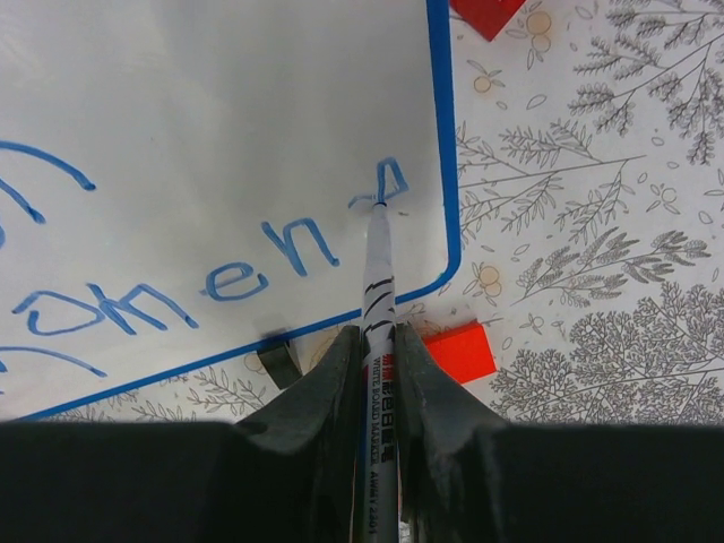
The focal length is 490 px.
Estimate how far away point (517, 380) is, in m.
0.261
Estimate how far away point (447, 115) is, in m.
0.152
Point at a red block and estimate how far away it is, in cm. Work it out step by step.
Position in the image: (460, 351)
Edge pixels: (452, 329), (470, 380)
Span in pixels = sqrt((470 - 452)**2 + (380 - 329)**2) = 54 px
Real span ~ 2.7 cm
Depth = focal length * real span / span in pixels = 490 * 2.7 / 54 = 24.5 cm
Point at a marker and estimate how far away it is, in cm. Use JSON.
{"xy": [377, 480], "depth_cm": 10.5}
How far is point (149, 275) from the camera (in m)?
0.173
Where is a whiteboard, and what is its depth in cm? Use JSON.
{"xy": [147, 140], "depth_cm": 13.3}
